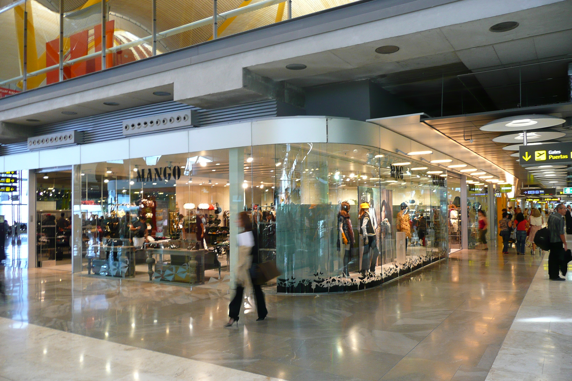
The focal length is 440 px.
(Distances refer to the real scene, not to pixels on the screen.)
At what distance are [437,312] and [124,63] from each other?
8.69m

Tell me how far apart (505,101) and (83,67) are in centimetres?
1132

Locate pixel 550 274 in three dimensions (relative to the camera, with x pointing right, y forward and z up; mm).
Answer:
(6115, 10070, -1949)

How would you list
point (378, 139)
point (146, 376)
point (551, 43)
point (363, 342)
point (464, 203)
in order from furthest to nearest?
point (464, 203) > point (378, 139) > point (551, 43) > point (363, 342) > point (146, 376)

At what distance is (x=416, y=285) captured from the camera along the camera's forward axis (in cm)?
970

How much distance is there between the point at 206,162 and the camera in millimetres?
9938

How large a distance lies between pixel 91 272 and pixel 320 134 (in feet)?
25.4

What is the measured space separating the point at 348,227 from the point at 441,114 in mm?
3308

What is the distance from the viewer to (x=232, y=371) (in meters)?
4.52

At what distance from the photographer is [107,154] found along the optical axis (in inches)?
457

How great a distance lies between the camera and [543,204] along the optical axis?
73.5m

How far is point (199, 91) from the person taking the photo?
355 inches

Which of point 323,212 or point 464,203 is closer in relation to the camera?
point 323,212

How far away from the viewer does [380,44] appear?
725 centimetres

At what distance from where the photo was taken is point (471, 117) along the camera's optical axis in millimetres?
7871

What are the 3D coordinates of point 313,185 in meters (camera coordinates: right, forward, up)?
(0.55, 8.78, 0.09)

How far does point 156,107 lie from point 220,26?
3.04 meters

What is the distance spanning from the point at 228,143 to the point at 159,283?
3870 mm

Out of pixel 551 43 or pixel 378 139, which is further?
pixel 378 139

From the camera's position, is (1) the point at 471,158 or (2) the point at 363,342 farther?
(1) the point at 471,158

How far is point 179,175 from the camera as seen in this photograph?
1029 centimetres

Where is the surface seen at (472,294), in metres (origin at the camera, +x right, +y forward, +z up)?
(3.68, 8.60, -2.05)

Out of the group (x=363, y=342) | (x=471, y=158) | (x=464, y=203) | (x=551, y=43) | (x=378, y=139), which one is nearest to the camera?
(x=363, y=342)
